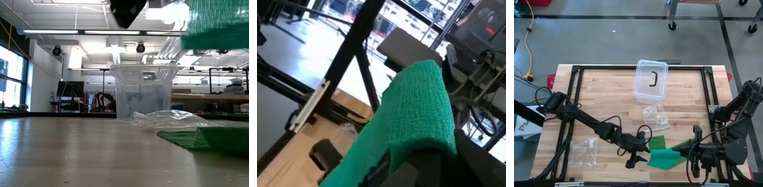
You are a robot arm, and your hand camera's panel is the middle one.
What's the difference between how far point [279, 100] is and how far the bandage at [416, 114] is from the camera? No need to be exact.
1.8 metres.
distance from camera to point [470, 43]? No need to be exact.
1.2 metres.
please estimate depth for point [347, 2]
No need to be exact.
3.2 metres.
Along the viewing direction, how far away is point [288, 61]? No need to be exact.
2.4 metres.
